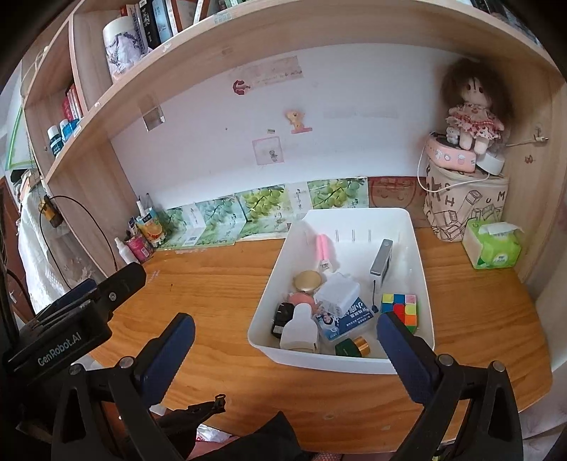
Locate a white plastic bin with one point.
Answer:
(418, 248)

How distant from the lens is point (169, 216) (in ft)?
2.366

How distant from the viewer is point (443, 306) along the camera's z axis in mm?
314

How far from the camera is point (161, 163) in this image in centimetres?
57.9

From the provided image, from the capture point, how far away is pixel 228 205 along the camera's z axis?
649 millimetres

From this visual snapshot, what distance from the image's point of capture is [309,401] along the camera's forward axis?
26.4 cm

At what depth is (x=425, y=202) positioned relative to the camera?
498mm

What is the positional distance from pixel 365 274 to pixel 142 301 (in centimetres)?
58.2

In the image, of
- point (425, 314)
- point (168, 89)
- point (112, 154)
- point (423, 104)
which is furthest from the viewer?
point (112, 154)

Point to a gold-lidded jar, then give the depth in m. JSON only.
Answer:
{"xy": [307, 281], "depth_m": 0.421}

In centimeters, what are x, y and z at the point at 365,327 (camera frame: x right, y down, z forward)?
(12.3, 12.1, 31.3)

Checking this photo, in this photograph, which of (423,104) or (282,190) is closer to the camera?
(423,104)

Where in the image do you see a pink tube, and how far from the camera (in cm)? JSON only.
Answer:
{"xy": [323, 248], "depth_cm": 47.3}

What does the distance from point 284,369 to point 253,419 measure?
0.322 ft

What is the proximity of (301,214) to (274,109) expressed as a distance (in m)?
0.304

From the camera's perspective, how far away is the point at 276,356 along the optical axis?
0.283 meters

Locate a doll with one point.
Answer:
(473, 110)

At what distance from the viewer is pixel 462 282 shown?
332 millimetres

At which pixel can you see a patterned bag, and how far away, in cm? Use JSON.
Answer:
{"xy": [464, 205], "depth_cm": 34.7}

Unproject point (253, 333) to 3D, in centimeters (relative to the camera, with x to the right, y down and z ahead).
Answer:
(-4.7, 11.6, 28.9)

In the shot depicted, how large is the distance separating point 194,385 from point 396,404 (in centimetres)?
33.4

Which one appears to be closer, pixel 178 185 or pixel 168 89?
pixel 168 89

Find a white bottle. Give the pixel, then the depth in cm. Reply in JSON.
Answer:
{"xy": [299, 332], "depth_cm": 31.2}
